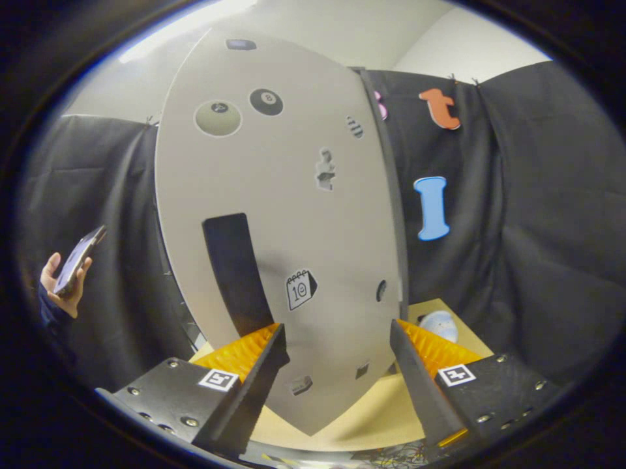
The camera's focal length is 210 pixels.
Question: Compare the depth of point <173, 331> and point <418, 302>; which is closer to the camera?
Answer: Point <173, 331>.

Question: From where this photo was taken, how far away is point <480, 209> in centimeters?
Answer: About 81 centimetres.

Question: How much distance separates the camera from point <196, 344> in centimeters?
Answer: About 89 centimetres.

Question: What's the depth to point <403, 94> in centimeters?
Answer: About 73 centimetres.

